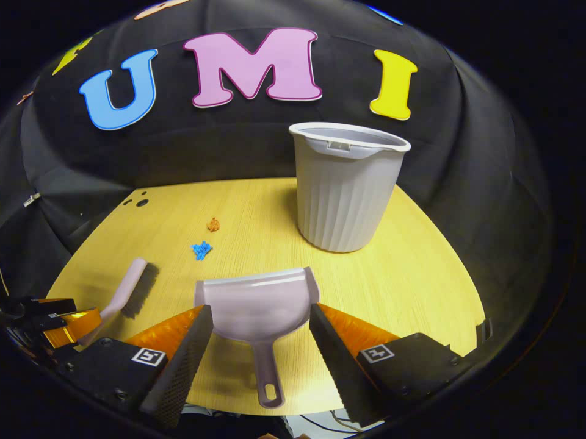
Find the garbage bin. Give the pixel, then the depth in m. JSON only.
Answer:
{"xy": [347, 185], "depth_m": 0.301}

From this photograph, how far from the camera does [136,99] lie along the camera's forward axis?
36.4cm

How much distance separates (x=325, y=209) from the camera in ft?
1.14

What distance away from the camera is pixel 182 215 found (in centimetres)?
50.7

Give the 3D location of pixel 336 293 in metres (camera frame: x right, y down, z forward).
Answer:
(0.082, 0.146, 0.319)

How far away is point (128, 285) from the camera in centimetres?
24.3

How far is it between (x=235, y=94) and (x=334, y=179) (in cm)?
46.9

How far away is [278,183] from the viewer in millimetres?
687

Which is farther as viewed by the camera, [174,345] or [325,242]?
[325,242]

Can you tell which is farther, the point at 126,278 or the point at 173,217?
the point at 173,217

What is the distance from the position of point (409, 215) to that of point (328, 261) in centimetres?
34.7

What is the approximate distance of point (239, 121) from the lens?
540 mm

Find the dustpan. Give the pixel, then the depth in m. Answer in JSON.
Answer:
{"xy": [257, 311], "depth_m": 0.283}

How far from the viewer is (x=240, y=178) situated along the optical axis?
2.274 feet

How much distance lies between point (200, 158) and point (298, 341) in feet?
2.22

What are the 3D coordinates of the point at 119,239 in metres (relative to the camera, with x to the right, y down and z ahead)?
(-0.495, 0.066, 0.395)

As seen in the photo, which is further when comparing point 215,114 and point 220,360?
point 215,114

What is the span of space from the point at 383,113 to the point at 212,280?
31.06 inches

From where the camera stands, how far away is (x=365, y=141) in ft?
1.41
